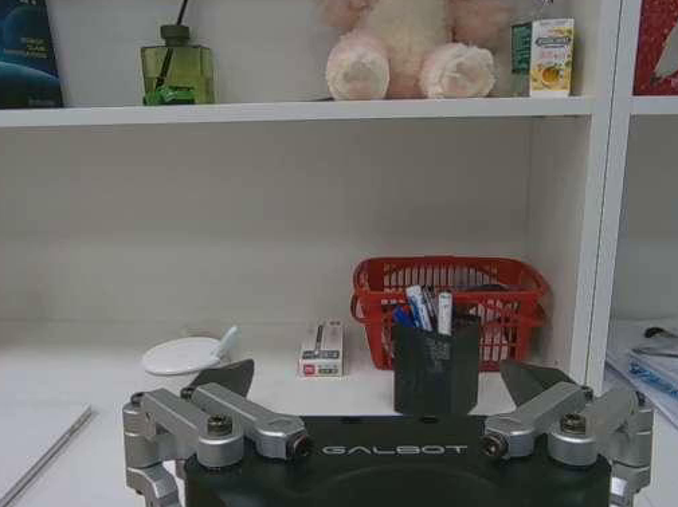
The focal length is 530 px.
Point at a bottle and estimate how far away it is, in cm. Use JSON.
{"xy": [177, 67], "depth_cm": 75.3}
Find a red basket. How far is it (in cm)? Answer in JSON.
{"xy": [508, 311], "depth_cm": 65.5}
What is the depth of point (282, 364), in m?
0.731
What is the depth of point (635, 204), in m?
0.792
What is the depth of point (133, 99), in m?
0.804
